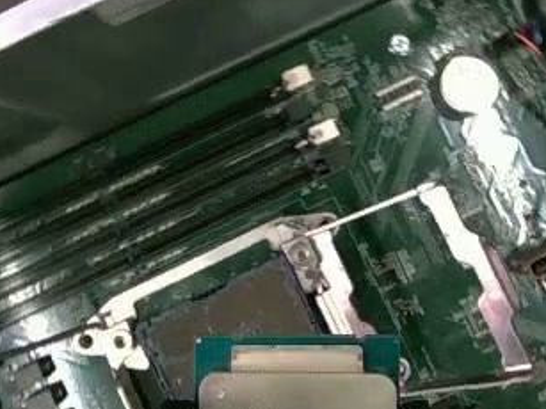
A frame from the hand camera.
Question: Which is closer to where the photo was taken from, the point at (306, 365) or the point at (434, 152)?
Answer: the point at (306, 365)

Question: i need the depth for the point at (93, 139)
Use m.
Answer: 0.251 m

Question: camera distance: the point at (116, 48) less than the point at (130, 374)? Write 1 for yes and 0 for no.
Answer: 1

